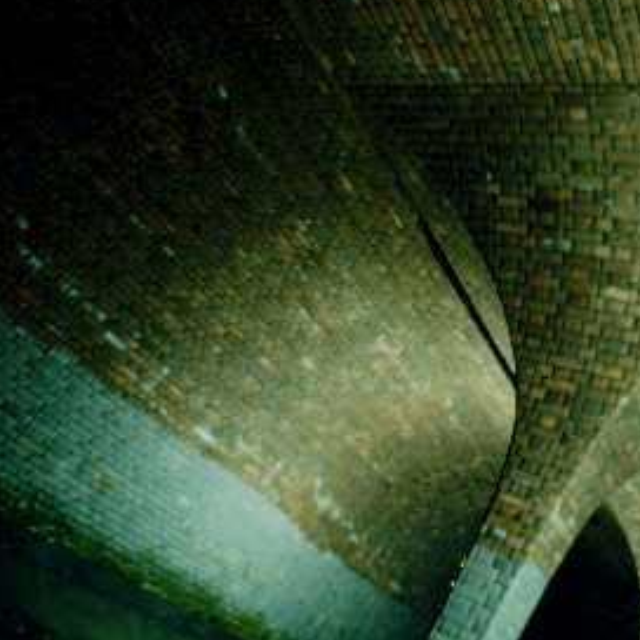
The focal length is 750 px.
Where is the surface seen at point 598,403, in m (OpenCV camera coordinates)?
(2.00, 0.60, 5.11)

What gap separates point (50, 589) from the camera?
7740 mm

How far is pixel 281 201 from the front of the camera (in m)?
7.98

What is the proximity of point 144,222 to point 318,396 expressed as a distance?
3156 millimetres

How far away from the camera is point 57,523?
8.17 metres

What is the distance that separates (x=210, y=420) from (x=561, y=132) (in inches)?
220

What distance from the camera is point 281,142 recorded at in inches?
292

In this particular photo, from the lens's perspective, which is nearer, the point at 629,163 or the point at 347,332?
the point at 629,163

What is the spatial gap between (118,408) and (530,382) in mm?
4675

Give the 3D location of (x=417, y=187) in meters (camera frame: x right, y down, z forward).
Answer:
(0.89, -1.12, 6.71)

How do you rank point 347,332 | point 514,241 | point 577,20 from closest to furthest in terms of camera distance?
point 577,20, point 514,241, point 347,332

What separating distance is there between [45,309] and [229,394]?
2295 mm

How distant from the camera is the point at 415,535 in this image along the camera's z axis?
12.1 m

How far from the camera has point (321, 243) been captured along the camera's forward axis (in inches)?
328

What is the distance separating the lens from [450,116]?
5.71 meters

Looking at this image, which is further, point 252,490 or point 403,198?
point 252,490

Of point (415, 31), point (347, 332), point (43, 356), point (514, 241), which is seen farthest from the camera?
point (347, 332)

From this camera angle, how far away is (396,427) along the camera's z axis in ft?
34.7

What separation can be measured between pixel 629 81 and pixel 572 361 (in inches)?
75.9

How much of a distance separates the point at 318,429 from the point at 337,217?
334 centimetres

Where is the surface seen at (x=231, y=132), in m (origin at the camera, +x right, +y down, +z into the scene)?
(-0.72, -1.65, 7.47)

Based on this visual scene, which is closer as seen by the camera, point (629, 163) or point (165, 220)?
point (629, 163)

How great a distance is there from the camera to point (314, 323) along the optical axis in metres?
9.18
